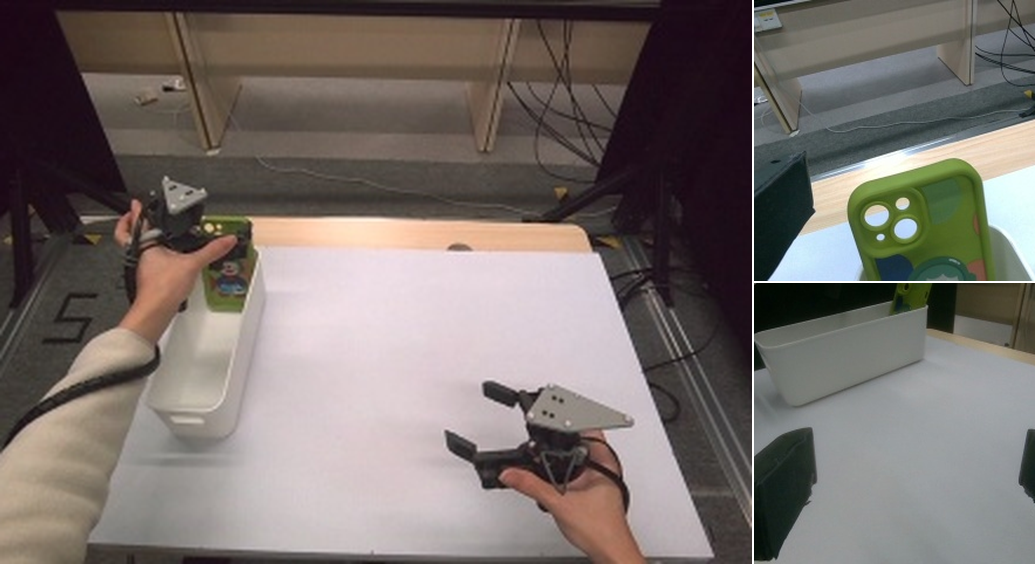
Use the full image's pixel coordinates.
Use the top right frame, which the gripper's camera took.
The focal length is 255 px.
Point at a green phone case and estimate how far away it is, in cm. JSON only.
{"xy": [924, 218], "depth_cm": 13.5}
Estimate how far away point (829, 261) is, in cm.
25.1
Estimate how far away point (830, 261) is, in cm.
25.1
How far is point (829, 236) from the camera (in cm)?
27.2
